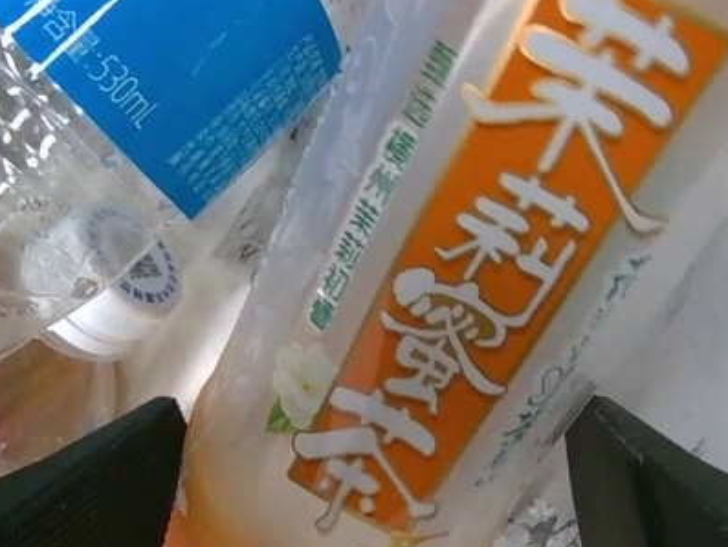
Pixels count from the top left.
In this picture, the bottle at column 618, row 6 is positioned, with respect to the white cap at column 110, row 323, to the right.
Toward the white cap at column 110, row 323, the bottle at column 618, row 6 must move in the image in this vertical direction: down.
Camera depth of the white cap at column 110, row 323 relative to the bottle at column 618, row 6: farther.
